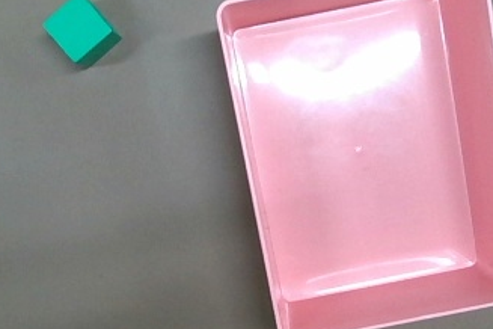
- Sorting the image centre and the green cube at (76, 26) by x ascending, which comes first, the object or the centre?
(A) the centre
(B) the object
- B
- If the image were mirrored left to right before planning, on which side, right or left, would the green cube at (76, 26) appear?
(A) left
(B) right
- B
